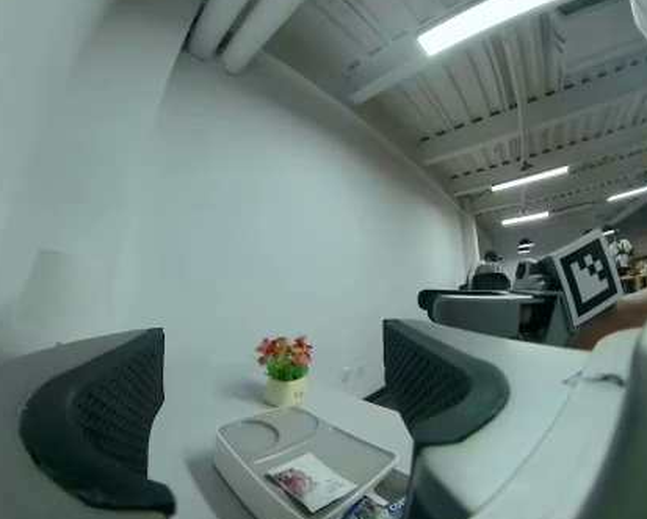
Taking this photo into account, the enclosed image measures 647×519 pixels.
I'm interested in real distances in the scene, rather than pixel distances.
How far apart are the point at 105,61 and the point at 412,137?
3.49 meters

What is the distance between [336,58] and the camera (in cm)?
168.8

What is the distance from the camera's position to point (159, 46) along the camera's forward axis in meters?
0.62

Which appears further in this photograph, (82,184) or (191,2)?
(191,2)

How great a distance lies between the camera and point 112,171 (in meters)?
0.57

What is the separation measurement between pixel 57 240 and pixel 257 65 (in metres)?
1.66

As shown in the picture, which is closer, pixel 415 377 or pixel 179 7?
pixel 415 377

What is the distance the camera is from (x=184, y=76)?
0.91 m

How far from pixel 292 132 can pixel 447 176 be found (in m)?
3.99

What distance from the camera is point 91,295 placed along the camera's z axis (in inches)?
13.44

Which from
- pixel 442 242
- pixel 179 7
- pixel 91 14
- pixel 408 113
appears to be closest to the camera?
pixel 91 14

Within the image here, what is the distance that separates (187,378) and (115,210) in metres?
0.62

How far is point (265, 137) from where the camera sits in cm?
133.2

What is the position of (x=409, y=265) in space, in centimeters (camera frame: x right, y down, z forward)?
(99.3, 9.0, 278.1)

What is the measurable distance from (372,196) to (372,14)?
1.58 metres

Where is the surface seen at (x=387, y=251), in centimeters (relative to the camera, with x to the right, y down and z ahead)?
(63.5, -6.7, 238.4)

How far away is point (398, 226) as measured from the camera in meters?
2.62

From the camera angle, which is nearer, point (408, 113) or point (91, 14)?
point (91, 14)

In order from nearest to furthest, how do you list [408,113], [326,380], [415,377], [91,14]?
[415,377] < [91,14] < [326,380] < [408,113]

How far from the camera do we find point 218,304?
111.5 cm

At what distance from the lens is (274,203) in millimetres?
1384

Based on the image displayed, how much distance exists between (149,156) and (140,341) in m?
1.16

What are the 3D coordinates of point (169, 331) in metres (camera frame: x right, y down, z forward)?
(-0.667, 0.357, 0.932)
